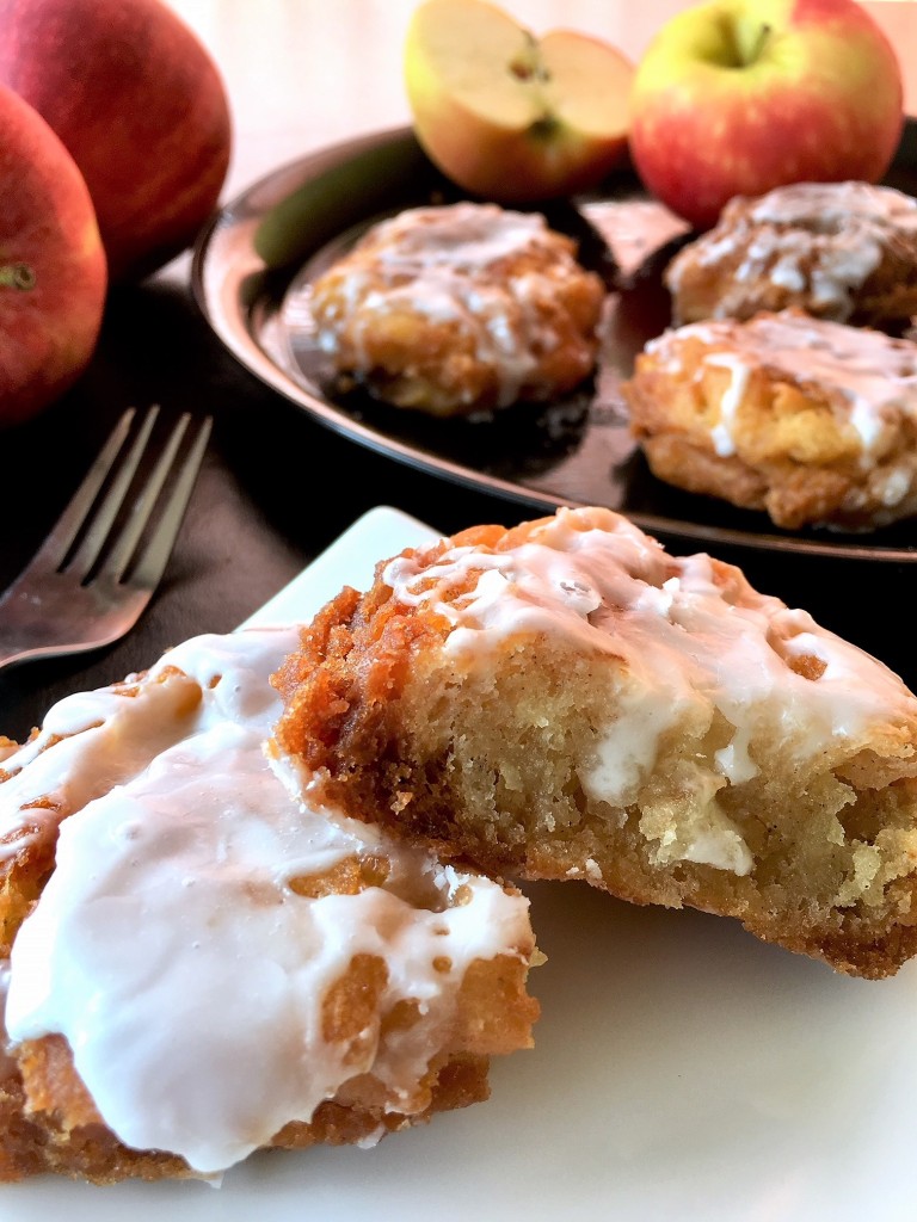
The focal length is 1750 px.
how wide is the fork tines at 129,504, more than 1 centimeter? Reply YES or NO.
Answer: YES
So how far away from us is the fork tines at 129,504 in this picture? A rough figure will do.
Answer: Judging by eye, the fork tines at 129,504 are 38 centimeters from the camera.
